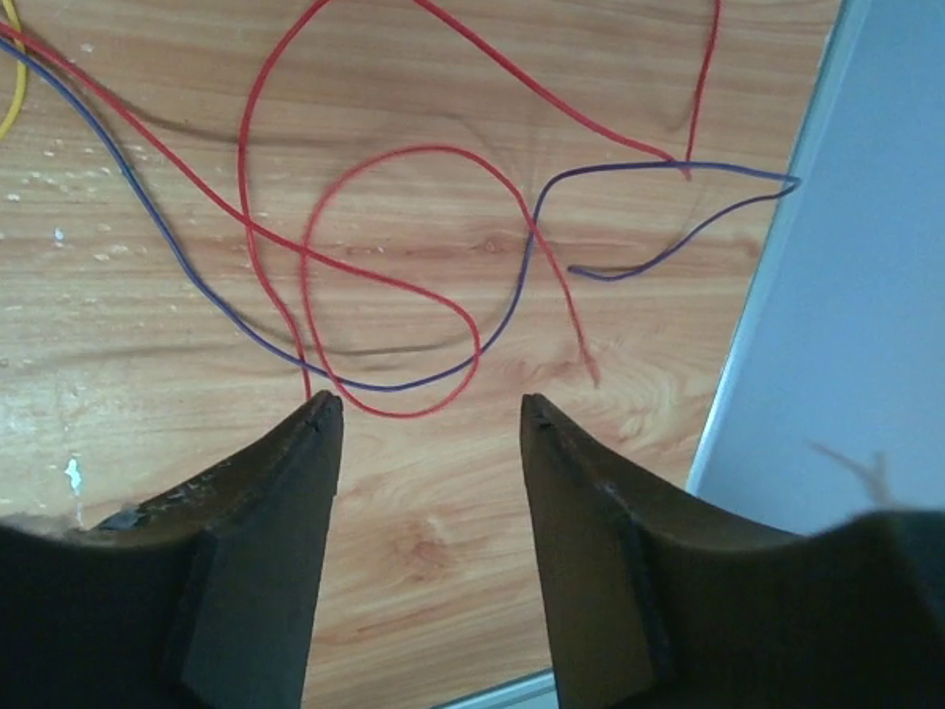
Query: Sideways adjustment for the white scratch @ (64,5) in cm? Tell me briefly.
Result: From here, 8.7 centimetres to the left.
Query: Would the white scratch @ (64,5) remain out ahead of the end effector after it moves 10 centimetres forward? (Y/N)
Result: N
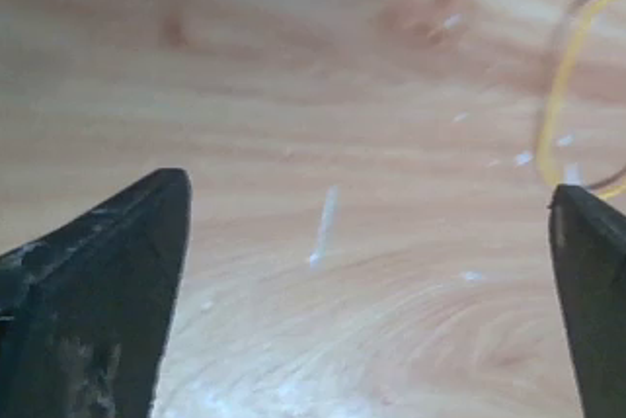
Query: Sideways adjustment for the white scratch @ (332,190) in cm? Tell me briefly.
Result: From here, 1.0 centimetres to the left.
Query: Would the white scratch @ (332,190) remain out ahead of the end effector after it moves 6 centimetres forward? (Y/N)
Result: N
